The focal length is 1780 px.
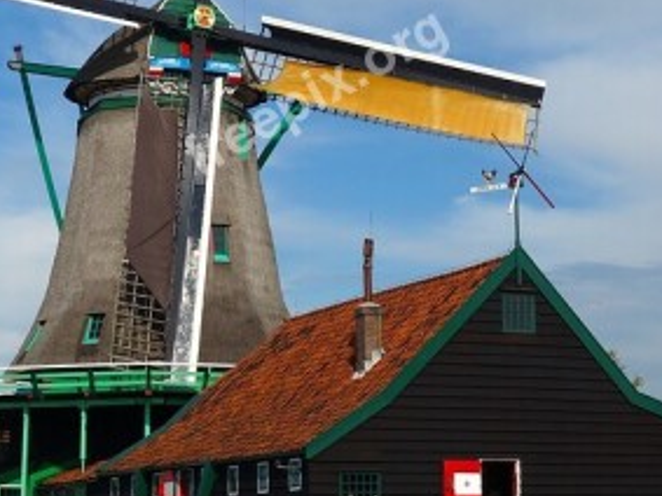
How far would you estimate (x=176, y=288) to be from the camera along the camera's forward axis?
4816 cm

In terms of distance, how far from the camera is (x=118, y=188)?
50209 mm

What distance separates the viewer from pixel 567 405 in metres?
39.1

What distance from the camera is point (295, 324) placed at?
47094mm

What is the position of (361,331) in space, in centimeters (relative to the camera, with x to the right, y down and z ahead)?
(69, 187, 4023)

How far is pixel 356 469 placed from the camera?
3716 centimetres

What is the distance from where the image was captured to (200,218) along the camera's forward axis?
4863 cm

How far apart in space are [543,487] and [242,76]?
1717 cm

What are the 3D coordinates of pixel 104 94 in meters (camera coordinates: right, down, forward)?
(-6.49, -4.38, 51.01)

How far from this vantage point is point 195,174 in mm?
48738

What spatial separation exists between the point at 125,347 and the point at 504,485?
13.5 metres

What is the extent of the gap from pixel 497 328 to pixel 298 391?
224 inches

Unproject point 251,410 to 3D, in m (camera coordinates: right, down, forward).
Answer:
(-1.90, 3.88, 42.91)

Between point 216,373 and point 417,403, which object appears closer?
point 417,403

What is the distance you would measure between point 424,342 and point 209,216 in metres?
11.8

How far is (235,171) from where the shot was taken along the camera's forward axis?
50744 mm

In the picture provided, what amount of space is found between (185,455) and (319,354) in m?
4.06

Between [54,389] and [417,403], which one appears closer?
[417,403]

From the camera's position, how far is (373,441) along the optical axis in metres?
37.4

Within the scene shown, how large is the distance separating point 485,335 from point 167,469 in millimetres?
8835

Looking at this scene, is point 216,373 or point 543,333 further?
point 216,373
